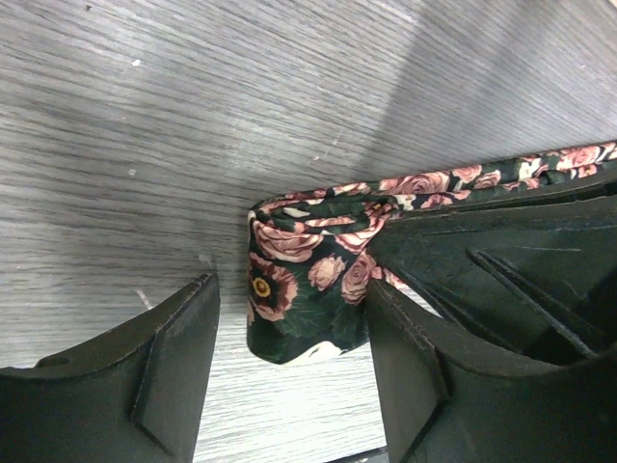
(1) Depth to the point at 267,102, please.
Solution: approx. 13.5 cm
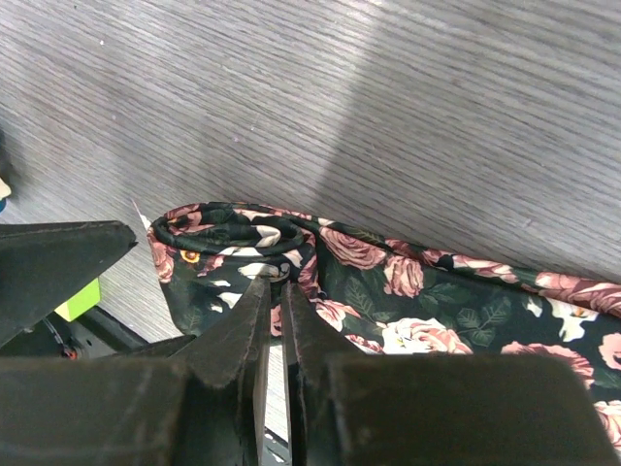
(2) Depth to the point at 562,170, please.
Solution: approx. 10.9 cm
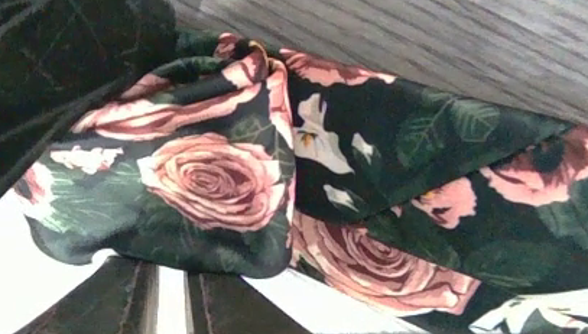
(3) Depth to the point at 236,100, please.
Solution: approx. 9.8 cm
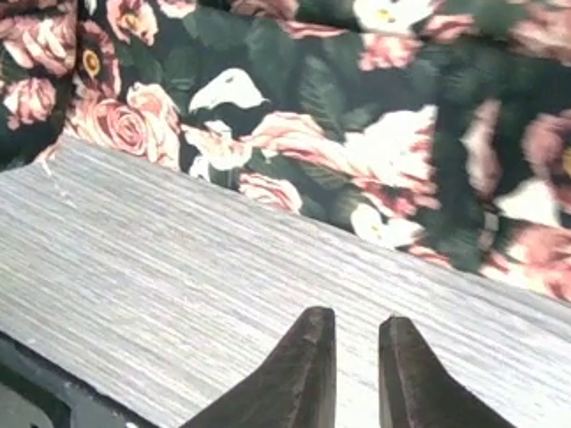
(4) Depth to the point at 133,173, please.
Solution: approx. 23.4 cm
